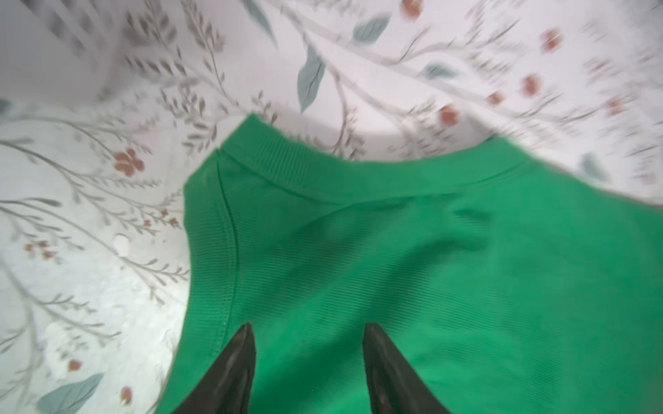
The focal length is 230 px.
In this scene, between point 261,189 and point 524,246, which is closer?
point 261,189

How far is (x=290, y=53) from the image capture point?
5.59 inches

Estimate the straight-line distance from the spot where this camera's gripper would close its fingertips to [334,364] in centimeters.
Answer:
5.5

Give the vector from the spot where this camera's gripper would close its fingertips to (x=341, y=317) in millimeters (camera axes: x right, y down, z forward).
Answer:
(16, 11, 42)

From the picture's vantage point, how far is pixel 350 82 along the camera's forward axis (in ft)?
0.48

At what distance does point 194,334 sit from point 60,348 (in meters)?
0.07

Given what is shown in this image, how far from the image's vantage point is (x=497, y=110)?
163mm

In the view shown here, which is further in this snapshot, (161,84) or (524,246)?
(524,246)

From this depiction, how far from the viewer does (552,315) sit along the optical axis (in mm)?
161

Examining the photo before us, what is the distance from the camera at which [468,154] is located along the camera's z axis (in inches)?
6.15

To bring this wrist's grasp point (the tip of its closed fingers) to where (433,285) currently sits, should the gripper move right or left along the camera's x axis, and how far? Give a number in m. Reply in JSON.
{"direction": "right", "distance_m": 0.074}

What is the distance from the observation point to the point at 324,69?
0.14m

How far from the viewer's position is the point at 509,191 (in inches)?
6.30

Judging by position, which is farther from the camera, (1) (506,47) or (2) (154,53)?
(1) (506,47)

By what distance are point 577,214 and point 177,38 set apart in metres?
0.29

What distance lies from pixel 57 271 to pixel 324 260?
140 millimetres

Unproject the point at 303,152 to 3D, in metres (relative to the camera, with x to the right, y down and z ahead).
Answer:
(-0.008, -0.030, 0.140)

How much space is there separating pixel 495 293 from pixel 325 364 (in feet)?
0.39

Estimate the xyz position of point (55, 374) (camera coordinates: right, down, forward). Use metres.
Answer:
(-0.133, 0.081, 0.119)

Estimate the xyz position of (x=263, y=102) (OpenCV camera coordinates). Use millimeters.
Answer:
(-31, -57, 139)

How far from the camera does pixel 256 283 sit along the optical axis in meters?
0.13

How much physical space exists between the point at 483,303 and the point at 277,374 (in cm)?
13.6

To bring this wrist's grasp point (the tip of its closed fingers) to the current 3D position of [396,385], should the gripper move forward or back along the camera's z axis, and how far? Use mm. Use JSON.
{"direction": "back", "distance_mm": 31}

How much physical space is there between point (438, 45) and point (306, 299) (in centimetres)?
17.8

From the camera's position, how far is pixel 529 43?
0.17 m
